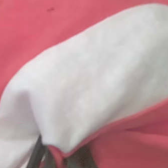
Find the depth of the point at 139,140. Measure in centimeters.
Approx. 10.0 centimeters.
Estimate the camera's range to the garment at pixel 120,64. Measure in centimeters.
Approx. 9.9 centimeters.
5 centimeters — is the point at 116,63 closer than that to the camera?
No.
What's the camera depth reading for the point at 71,141? Measure in centimeters.
Approx. 8.5 centimeters.
Please report the distance between the lens and the point at 147,139. Measure in centimeters.
Approx. 10.1 centimeters.
Under 10 centimeters from the camera, the point at 45,157?
Yes.
the depth at the point at 140,138? Measure in centimeters.
Approx. 10.0 centimeters.
Please tell me the depth of the point at 162,66 as seen from the camera. Measure in centimeters.
Approx. 10.4 centimeters.
